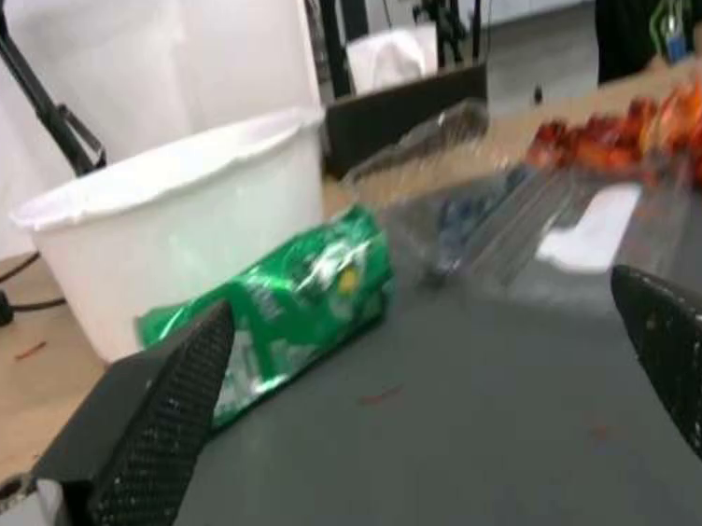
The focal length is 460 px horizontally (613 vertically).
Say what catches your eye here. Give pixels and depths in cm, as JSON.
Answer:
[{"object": "bowl", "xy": [185, 199], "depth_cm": 27.5}]

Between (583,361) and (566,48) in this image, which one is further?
(566,48)

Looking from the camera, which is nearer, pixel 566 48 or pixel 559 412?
pixel 559 412

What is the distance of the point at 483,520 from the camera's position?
0.168 meters

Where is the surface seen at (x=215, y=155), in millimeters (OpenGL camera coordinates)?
(-137, 82, -471)

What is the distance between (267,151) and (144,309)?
0.358 ft

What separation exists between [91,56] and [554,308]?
665mm

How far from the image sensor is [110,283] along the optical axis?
29.2 cm

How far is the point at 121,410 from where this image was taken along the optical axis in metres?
0.081

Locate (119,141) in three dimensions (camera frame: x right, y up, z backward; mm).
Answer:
(-338, 134, -686)

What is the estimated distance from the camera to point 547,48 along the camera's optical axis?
2.575 meters

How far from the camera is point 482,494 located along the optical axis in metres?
0.177

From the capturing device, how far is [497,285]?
0.275 m

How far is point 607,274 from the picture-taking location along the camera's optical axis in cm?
26.9

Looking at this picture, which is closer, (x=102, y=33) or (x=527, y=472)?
(x=527, y=472)

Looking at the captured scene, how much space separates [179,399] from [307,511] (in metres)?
0.118

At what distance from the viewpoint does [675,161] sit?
346 mm

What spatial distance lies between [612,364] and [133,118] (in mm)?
671
